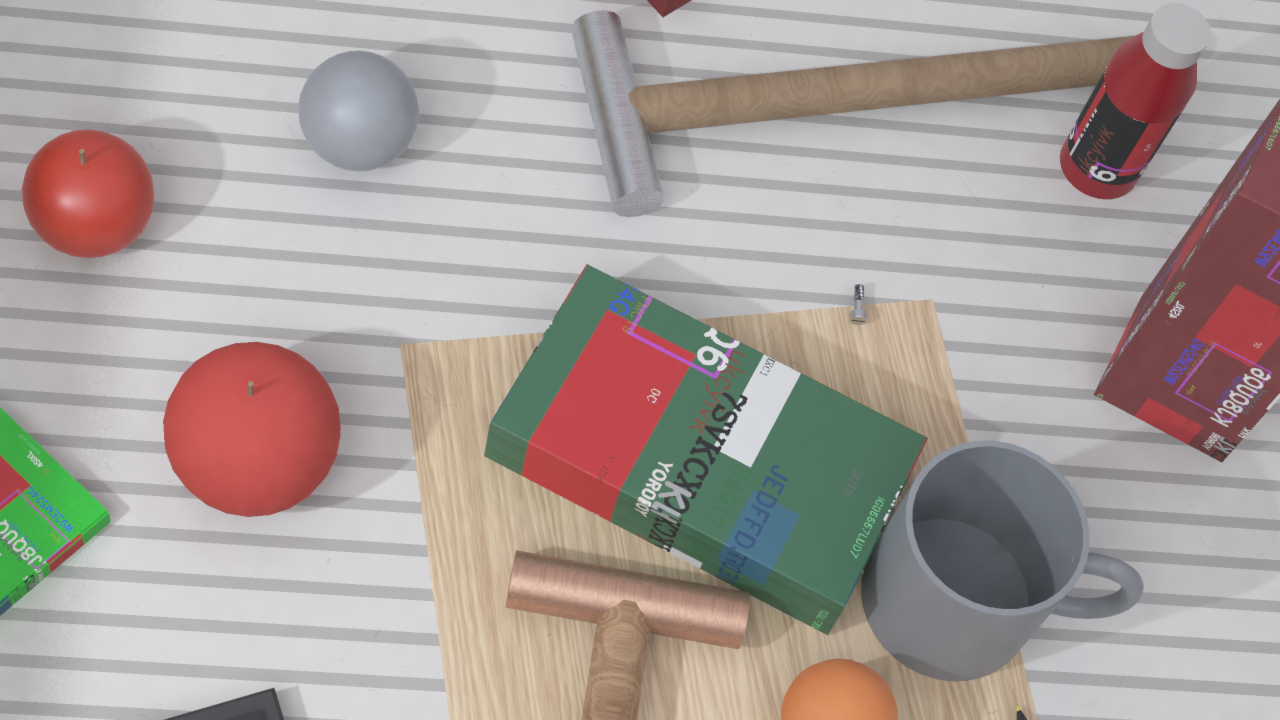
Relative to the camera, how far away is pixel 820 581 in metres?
1.034

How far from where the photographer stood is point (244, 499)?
100.7 centimetres

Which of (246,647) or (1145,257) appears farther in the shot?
(1145,257)

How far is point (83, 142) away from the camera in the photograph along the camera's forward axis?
106.7 centimetres

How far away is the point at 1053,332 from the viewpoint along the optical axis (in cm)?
115.7

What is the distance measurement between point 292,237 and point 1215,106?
508mm

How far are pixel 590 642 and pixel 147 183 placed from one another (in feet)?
1.000

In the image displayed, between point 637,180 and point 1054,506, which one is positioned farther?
point 637,180

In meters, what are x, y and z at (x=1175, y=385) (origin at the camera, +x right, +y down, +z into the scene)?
(0.262, 0.012, 1.101)

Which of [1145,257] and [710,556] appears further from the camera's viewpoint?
[1145,257]

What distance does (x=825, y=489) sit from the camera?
41.54 inches

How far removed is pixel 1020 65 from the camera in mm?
1200

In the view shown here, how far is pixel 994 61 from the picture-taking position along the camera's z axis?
1198 mm

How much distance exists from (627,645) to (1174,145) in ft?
1.419

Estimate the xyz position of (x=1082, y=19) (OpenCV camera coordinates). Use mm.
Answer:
(246, -189, 1251)

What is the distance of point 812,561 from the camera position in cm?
103.8

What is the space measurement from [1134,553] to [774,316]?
8.38 inches

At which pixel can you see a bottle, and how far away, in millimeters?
(1135, 103), 1122 millimeters
